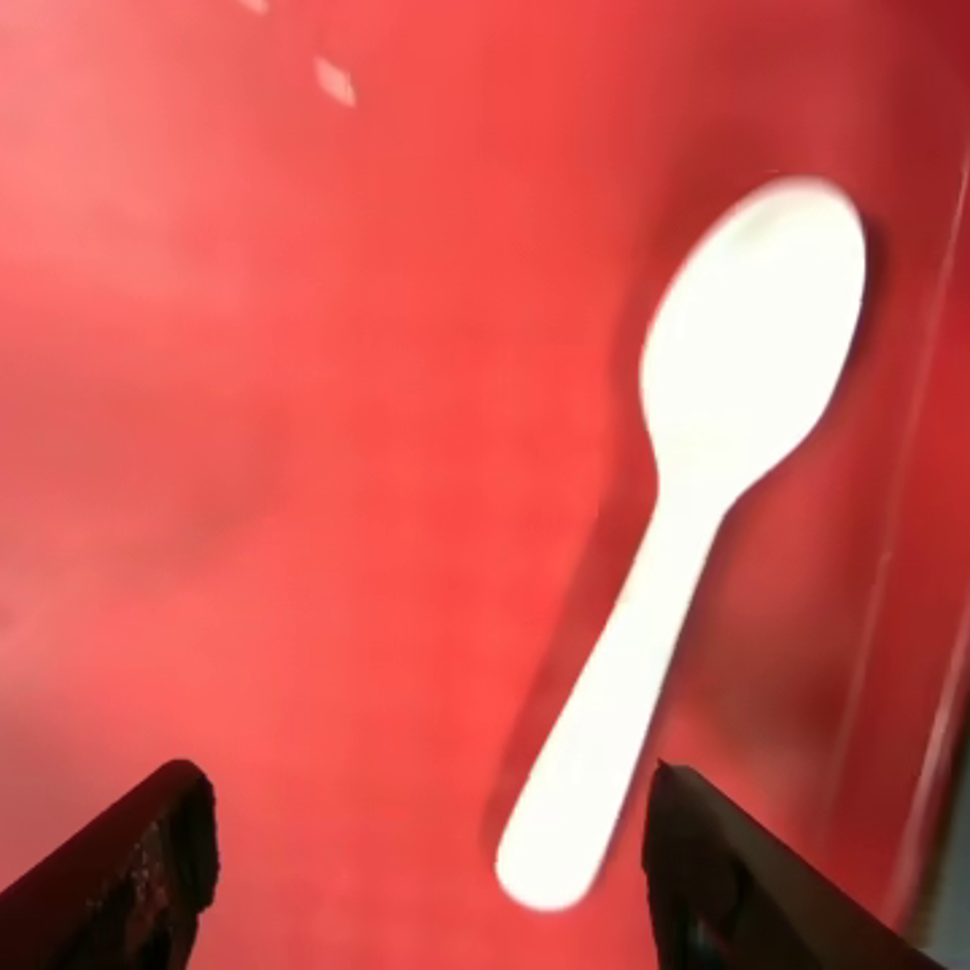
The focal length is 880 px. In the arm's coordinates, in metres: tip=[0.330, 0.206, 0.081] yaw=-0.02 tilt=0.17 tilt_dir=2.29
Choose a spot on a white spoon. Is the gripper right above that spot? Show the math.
White spoon: at (753, 324)
Going straight down, the gripper lands at: (477, 520)
Error right in the image ≈ 0.048 m
Error up in the image ≈ 0.042 m
Image right, in the arm's axes = (cos(yaw), sin(yaw)) = (cos(-0.02), sin(-0.02)) = (1.000, -0.020)
Image up, in the arm's axes = (-sin(yaw), cos(yaw)) = (0.020, 1.000)
Move = error right × image right + error up × image up = 0.048 × (1.000, -0.020) + 0.042 × (0.020, 1.000) = (0.049, 0.041) m
Goal = tip + move = (0.330, 0.206) + (0.049, 0.041) = (0.379, 0.247) m
Distance to move = √(0.049² + 0.041²) = 0.064 m
Lined up (within 0.02 m)? 0.064 ≥ 0.02, so no
